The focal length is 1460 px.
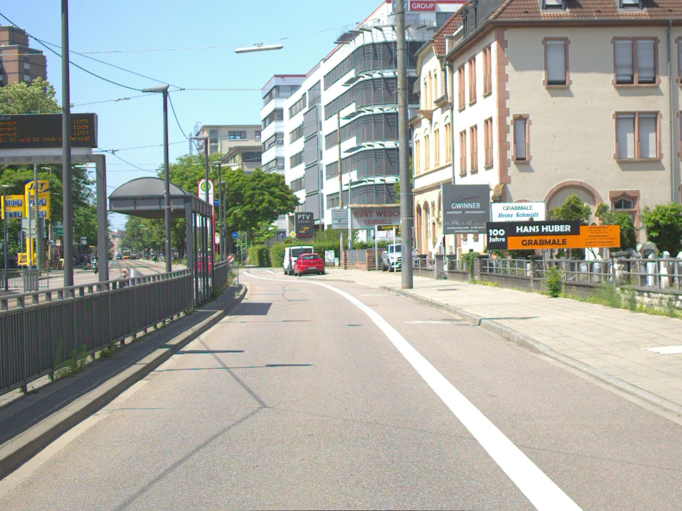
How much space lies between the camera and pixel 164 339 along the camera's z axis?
22.3 metres

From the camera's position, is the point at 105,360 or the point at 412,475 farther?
the point at 105,360

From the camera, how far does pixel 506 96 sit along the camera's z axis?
65.8 meters

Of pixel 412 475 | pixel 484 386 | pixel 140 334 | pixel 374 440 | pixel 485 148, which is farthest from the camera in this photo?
pixel 485 148

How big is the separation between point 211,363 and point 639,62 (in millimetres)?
50105

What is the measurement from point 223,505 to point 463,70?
69702 millimetres

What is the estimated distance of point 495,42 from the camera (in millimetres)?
68740

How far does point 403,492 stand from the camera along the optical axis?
9.06 m

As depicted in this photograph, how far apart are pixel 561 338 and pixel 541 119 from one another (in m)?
43.6

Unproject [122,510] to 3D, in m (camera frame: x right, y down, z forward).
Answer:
(-1.22, 1.42, 8.21)

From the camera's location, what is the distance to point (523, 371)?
695 inches

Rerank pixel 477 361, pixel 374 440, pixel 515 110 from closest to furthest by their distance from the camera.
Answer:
pixel 374 440 → pixel 477 361 → pixel 515 110

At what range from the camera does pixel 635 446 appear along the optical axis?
11.0m

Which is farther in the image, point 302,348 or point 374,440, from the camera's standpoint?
point 302,348

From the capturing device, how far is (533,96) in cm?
6511

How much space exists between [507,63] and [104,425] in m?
54.9

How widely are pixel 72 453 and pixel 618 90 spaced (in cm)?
5726

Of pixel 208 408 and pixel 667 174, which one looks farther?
pixel 667 174

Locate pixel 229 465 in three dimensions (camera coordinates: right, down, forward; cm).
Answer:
(-77, 144, 1008)

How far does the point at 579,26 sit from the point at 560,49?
1293 millimetres

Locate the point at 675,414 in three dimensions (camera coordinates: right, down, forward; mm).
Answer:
(3042, 1436, 13268)

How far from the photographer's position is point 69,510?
27.2 ft

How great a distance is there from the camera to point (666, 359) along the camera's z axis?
18379 mm
